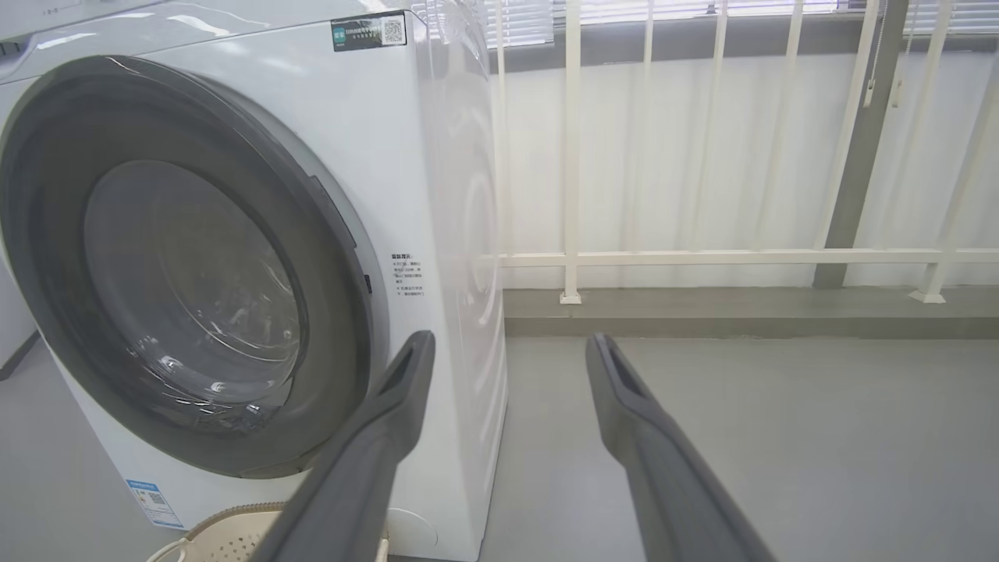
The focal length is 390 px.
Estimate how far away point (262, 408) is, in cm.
48.1
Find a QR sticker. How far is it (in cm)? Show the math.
Pixel: (367, 32)
Opposite edges: (332, 36), (405, 28)
Span in the image = √((405 − 332)² + (36 − 28)²) = 73 px
Real span ≈ 6.4 cm
Depth = focal length × real span ÷ span in the image = 390 × 6.4 ÷ 73 = 34.2 cm
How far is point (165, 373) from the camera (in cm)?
50.6
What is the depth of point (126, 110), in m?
0.332
